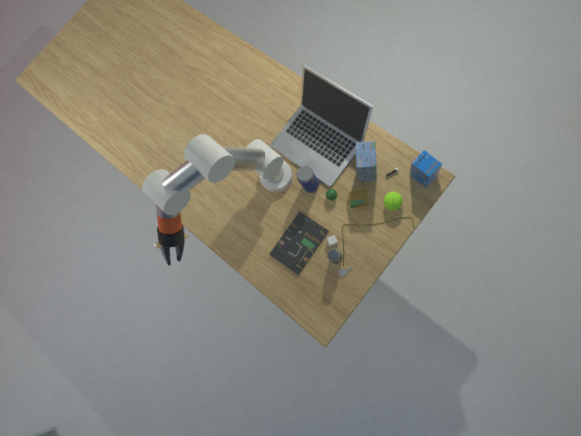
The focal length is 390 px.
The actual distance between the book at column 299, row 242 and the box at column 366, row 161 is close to 0.4 metres.
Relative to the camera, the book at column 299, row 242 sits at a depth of 1.4 metres.
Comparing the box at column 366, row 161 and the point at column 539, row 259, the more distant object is the point at column 539, row 259.
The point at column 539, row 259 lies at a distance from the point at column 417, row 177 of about 1.0 metres.
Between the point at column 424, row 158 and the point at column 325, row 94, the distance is 0.4 metres.
